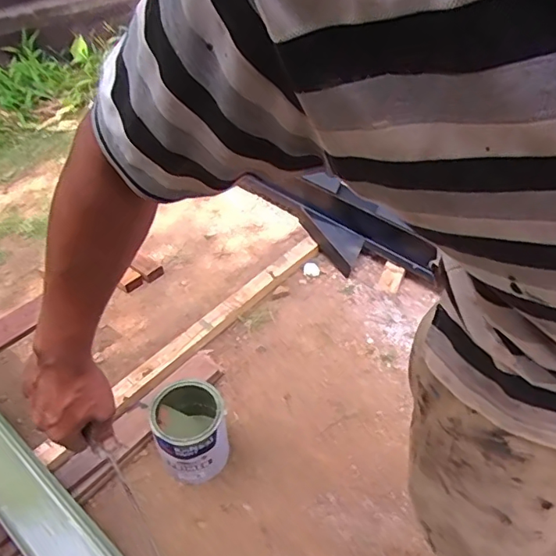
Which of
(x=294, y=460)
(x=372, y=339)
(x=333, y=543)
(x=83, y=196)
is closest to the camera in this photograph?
(x=83, y=196)

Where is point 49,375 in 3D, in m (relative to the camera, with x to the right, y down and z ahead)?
(-0.233, 0.099, 0.545)

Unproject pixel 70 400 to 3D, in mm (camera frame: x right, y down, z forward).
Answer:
(-215, 127, 553)

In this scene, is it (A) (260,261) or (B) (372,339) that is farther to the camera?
(A) (260,261)

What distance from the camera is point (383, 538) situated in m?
1.16

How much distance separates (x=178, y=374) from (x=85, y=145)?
44.51 inches

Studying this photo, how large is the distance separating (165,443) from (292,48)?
106.9 cm

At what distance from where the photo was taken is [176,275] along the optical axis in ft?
5.99

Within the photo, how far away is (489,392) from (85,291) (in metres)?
0.37

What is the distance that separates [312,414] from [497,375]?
0.98 meters

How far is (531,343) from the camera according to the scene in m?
0.40

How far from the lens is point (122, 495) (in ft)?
4.10

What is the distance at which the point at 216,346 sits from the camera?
156.8 cm

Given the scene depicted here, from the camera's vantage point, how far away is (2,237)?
6.696 feet

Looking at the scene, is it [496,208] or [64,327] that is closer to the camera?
[496,208]

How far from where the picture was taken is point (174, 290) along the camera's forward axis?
1772 mm

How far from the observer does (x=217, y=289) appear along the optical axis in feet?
5.72

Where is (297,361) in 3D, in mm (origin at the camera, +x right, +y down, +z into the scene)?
(56, 235, 1511)

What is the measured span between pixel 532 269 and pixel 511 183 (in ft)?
0.24

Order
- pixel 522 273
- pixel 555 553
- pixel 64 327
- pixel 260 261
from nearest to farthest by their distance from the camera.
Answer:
pixel 522 273 < pixel 64 327 < pixel 555 553 < pixel 260 261

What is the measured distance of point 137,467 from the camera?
1292mm

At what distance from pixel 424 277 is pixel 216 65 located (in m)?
1.58
